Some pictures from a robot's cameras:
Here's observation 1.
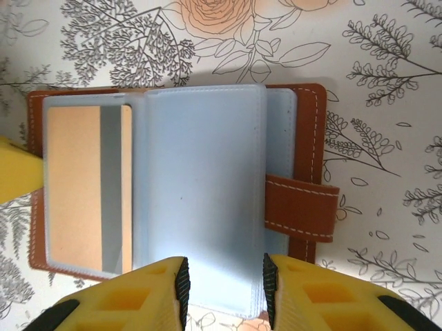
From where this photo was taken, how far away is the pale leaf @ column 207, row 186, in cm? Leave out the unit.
11.6
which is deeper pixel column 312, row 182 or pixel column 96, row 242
pixel column 96, row 242
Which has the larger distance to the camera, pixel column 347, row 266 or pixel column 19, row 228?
pixel column 19, row 228
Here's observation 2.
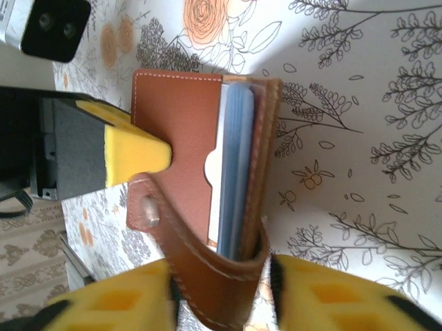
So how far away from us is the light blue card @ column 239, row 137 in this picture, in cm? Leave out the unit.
10.7
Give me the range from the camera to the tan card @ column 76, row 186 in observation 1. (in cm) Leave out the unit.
14.2
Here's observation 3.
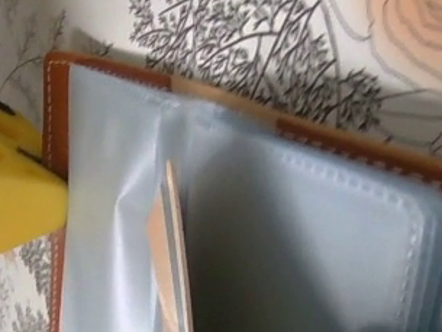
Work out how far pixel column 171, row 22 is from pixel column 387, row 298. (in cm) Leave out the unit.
8.3
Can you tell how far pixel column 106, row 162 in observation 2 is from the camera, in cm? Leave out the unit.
14.6
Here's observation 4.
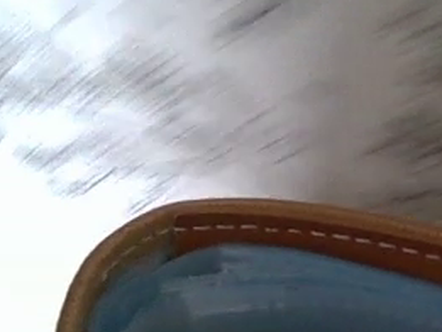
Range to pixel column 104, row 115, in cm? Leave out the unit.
11.9
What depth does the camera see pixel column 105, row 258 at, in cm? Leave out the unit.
9.0
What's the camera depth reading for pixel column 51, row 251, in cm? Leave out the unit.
14.3
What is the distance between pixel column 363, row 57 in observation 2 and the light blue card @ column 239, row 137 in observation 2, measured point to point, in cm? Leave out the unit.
5.2
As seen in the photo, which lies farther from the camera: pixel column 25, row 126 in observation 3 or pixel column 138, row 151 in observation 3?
pixel column 25, row 126 in observation 3
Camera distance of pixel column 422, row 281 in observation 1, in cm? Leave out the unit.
10.7
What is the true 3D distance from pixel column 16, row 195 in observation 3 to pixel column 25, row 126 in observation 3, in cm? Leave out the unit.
3.4
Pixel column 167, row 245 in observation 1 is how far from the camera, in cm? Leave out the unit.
12.6
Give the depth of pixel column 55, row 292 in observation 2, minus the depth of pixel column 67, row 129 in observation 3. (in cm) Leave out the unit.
47.4
